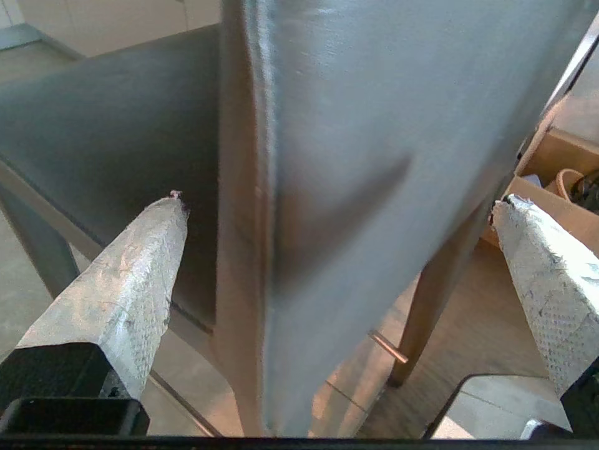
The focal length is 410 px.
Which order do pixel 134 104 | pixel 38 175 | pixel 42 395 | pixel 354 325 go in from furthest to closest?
pixel 134 104, pixel 38 175, pixel 354 325, pixel 42 395

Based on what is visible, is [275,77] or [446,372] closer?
[275,77]

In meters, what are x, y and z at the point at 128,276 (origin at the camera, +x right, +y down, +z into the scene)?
(-0.038, 0.012, 0.091)

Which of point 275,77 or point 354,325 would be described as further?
point 354,325

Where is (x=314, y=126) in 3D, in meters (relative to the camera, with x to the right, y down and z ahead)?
(0.004, -0.023, 0.094)

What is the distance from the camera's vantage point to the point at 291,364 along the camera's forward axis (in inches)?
6.97

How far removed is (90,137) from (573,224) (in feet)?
2.905

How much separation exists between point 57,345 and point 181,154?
30.0 centimetres

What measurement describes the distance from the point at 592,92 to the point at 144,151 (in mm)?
1145

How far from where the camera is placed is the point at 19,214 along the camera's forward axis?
433 millimetres

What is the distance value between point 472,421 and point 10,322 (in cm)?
87.4

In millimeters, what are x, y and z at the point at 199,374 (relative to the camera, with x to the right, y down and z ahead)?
(-195, 291, 787)

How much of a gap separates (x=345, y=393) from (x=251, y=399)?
0.656 meters

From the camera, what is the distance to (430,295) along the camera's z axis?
552 mm

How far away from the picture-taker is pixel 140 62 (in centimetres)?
46.9

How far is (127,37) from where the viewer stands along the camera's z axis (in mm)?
1203

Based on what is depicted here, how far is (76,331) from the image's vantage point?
0.253ft

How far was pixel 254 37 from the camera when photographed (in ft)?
0.254

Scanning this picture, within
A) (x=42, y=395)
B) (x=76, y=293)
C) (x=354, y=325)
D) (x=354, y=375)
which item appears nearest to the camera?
(x=42, y=395)

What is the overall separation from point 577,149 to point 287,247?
1081mm

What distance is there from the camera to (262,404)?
0.186 metres

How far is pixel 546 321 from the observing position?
0.313 feet
